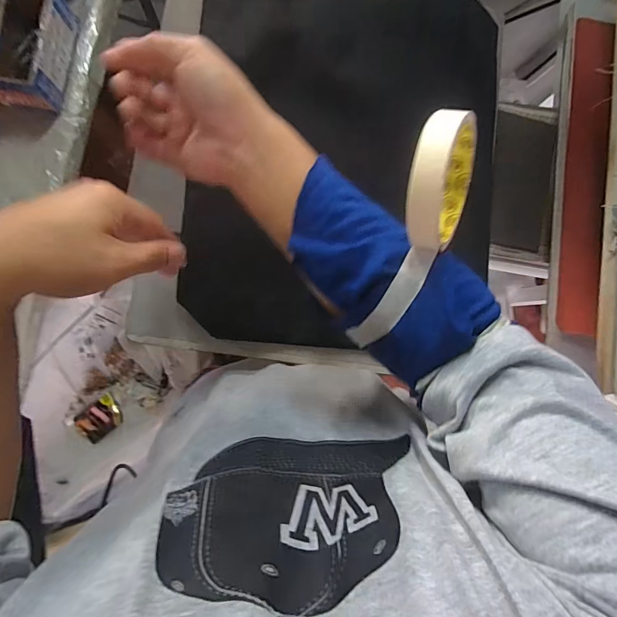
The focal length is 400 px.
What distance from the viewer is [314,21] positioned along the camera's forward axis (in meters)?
0.469

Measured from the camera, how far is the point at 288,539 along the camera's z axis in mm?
223

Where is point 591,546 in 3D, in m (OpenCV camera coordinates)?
(0.119, 0.099, 0.169)

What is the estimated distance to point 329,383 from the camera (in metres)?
0.403

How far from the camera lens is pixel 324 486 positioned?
0.264 meters

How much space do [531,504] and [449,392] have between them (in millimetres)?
70

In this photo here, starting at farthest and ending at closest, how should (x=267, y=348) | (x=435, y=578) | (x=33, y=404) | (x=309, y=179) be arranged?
(x=33, y=404), (x=267, y=348), (x=309, y=179), (x=435, y=578)

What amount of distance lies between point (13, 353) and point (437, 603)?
288mm

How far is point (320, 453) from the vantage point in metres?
0.294

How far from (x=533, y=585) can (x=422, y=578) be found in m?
0.044

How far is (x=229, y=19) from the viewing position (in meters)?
0.484

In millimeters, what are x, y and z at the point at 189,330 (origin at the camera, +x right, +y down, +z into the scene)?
(-144, 24, 494)

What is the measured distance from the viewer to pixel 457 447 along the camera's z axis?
0.229 metres

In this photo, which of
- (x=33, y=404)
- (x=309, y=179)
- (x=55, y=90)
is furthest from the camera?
(x=33, y=404)

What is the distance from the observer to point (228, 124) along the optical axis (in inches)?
10.50

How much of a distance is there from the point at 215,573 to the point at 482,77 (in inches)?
22.44

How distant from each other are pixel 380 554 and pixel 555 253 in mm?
503

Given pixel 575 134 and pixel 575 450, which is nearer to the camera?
pixel 575 450

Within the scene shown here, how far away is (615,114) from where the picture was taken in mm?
439

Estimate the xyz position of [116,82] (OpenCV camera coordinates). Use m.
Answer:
(-0.140, -0.166, 0.283)

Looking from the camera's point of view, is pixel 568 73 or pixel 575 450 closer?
pixel 575 450

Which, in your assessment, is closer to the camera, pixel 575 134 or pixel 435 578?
pixel 435 578

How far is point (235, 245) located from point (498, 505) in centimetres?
38.6
